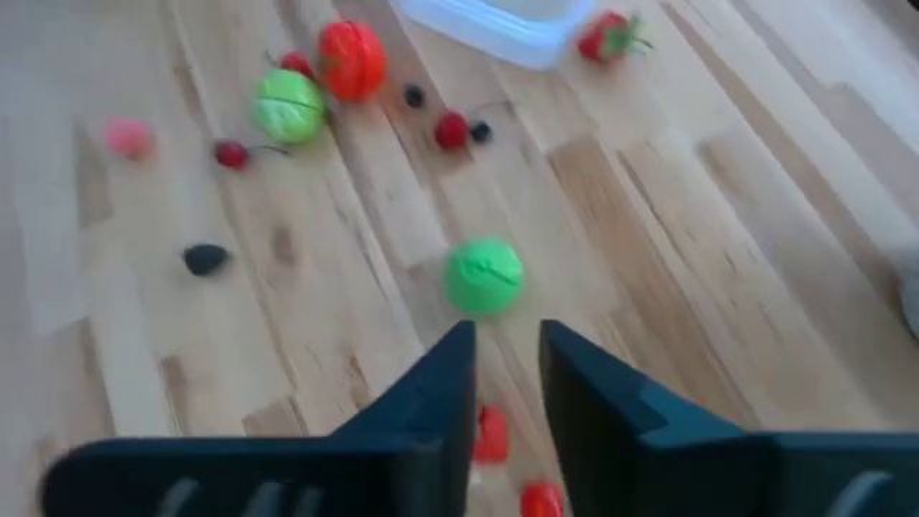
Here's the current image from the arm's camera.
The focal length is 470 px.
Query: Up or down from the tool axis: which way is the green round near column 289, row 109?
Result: Up
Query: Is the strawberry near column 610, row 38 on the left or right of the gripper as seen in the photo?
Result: Right
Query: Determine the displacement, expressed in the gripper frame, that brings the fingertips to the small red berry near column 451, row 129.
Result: 2.2 cm to the left; 2.6 cm up; 24.4 cm forward
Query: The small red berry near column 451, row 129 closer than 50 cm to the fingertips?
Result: Yes
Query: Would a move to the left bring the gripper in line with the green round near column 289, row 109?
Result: Yes
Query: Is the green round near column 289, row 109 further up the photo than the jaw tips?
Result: Yes
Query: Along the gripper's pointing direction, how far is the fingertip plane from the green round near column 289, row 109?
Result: 24.5 cm
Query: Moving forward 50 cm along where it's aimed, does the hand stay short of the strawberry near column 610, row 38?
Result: No
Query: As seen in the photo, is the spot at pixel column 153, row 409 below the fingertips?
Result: Yes
